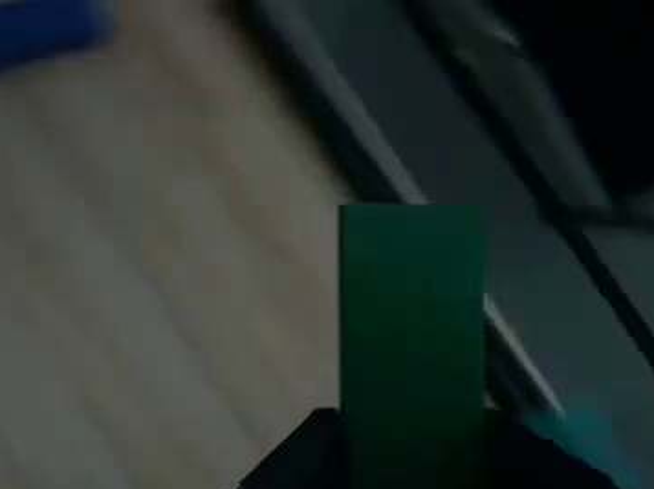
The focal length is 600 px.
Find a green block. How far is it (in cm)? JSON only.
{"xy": [411, 246], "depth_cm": 9.9}
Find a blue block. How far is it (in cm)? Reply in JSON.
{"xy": [0, 35], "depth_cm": 28.4}
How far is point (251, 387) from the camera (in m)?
0.304
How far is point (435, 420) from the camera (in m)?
0.098
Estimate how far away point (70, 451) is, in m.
0.266
